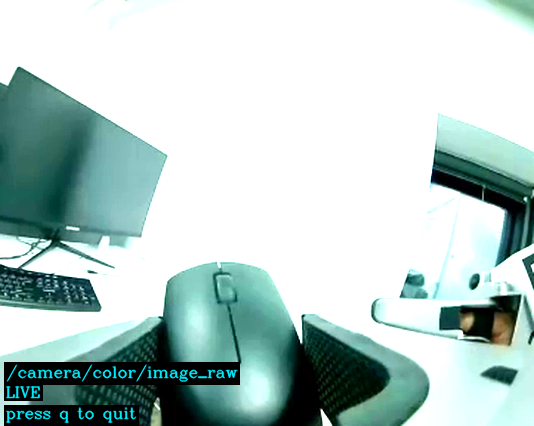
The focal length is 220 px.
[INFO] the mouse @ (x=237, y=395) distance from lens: 6.1 centimeters
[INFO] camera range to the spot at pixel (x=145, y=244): 95.5 centimeters
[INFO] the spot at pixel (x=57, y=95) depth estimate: 35.7 centimeters
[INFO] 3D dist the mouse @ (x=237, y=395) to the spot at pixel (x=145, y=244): 106.1 centimeters
